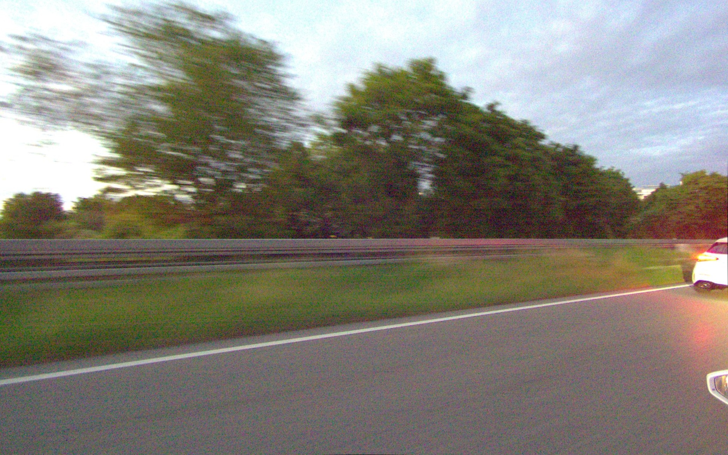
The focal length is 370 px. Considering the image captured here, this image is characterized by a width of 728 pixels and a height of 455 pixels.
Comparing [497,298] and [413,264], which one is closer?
[497,298]

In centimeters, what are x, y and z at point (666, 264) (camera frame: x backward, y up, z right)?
(-1277, -111, 1023)

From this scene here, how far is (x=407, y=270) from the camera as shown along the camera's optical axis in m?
8.93

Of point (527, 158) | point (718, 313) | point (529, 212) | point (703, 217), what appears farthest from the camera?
point (703, 217)

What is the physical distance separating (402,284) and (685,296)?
6.49 m

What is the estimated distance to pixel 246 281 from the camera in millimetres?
6940

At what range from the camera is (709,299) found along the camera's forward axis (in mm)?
8253

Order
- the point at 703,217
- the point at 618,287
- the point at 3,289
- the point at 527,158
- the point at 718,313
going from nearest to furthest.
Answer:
the point at 3,289, the point at 718,313, the point at 618,287, the point at 527,158, the point at 703,217

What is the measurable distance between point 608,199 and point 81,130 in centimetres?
4341

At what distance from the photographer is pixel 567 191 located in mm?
32511

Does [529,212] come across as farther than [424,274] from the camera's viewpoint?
Yes

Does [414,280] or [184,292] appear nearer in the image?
[184,292]

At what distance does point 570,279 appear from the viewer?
30.1 ft

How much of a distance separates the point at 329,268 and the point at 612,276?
7.56 metres

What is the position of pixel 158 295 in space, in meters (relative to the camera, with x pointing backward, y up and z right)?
(-6.19, -1.04, -3.45)

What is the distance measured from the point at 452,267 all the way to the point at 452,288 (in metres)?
1.20

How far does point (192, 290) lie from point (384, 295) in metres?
3.49

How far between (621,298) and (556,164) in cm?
2794

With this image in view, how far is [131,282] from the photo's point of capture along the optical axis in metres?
6.29

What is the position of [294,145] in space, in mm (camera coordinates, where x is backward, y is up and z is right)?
(-20310, 4459, -3920)

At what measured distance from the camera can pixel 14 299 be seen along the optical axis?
17.9 ft

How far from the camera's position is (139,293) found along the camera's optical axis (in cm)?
615

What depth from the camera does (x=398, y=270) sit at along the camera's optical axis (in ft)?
30.0
